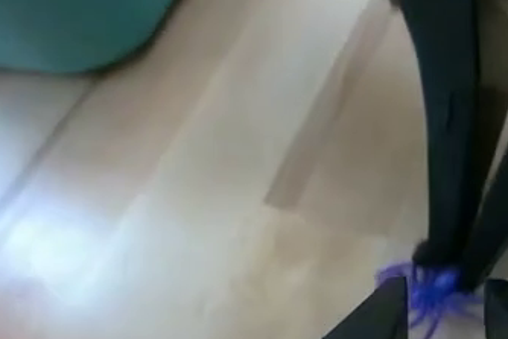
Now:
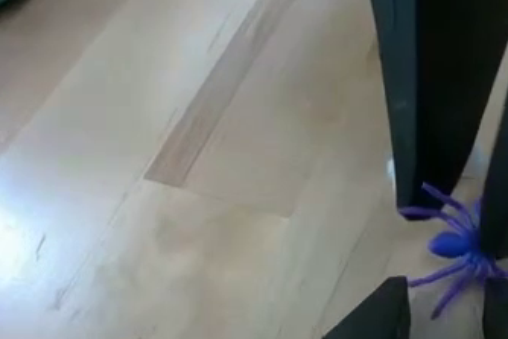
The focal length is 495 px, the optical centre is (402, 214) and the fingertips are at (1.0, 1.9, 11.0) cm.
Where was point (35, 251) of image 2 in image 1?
[181, 264]
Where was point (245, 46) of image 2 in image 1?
[335, 94]
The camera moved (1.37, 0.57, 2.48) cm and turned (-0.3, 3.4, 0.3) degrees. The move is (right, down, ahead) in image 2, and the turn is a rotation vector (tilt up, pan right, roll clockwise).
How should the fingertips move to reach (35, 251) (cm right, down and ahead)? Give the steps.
Match in image 1: (181, 264)
Lens distortion: small
Corrected for the turn = (181, 264) rotated by (0.3, -3.4, -0.3) degrees = (145, 264)
Shift in x = 145 - 35 = 110 px
Pixels from centre = 145 - 402 = -257 px
Depth = (focal length * move right - pixels from centre * move ahead) / shift = (495 * 1.37 - (-257) * 2.48) / 110 = (678.15 - (-637.36)) / 110 = 1315.51 / 110 = 12.0 cm
Right of the camera = (x - centre x) * depth / focal length = (35 - 402) * 12.0 / 495 = -8.9 cm
Down from the camera = (y - centre y) * depth / focal length = (251 - 214) * 12.0 / 495 = 0.9 cm
Offset = (right, down, depth) - fingertips = (-8.9, 0.9, 12.0) - (1.0, 1.9, 11.0) = (-9.9, -1.0, 1.0) cm
Is that point where the fingertips would close? no
